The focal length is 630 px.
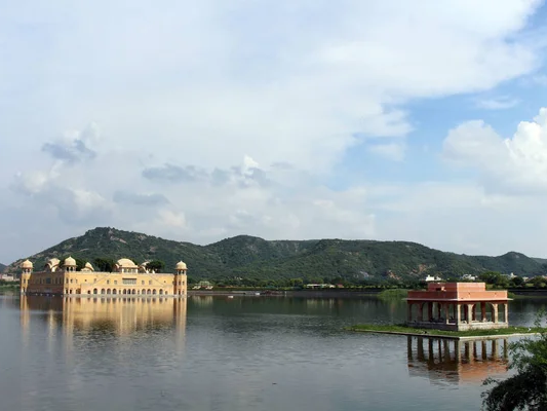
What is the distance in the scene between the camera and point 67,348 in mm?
43231

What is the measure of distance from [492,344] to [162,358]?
23471 mm

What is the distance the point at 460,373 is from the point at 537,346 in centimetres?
1545

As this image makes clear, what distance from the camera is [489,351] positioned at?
1658 inches

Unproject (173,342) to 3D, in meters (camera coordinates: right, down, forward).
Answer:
(-7.52, 10.35, 48.01)

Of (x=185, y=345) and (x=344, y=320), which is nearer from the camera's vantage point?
(x=185, y=345)

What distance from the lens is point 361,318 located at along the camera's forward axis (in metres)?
75.7

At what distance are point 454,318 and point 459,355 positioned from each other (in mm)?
12240

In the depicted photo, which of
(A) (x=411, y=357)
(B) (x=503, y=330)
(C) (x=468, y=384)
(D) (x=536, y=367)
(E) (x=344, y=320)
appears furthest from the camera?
(E) (x=344, y=320)

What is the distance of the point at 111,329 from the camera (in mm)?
58062

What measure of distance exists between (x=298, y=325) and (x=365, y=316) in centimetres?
1488

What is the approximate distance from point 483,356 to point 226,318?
1584 inches

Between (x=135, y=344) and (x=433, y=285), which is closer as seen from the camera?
(x=135, y=344)

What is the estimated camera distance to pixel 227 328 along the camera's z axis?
2397 inches

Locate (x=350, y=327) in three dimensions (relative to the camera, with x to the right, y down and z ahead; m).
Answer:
(7.19, 11.35, 58.96)

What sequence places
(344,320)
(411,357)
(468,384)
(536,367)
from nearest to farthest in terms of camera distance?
1. (536,367)
2. (468,384)
3. (411,357)
4. (344,320)

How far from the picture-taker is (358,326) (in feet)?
187

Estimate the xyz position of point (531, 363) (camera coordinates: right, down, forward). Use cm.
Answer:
(799, 489, 1948)

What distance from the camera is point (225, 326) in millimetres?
63329

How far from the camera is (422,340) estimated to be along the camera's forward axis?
48.0 metres

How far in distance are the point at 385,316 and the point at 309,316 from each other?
9363 mm

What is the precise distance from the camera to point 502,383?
2009 cm

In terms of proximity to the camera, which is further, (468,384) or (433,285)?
(433,285)
